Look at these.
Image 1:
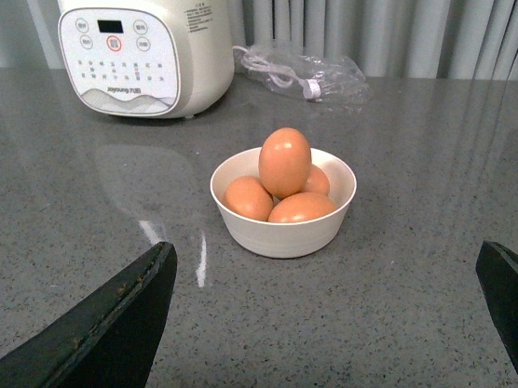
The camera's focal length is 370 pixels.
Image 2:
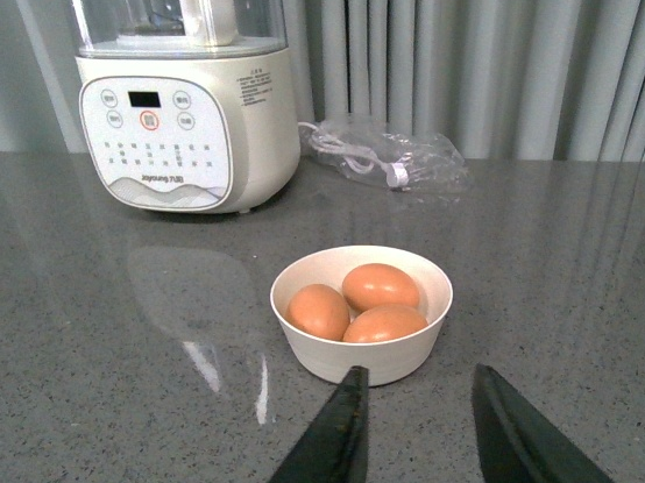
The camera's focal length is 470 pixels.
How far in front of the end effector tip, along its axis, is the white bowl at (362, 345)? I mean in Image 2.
12.6 centimetres
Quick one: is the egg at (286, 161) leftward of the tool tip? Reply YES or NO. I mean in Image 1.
YES
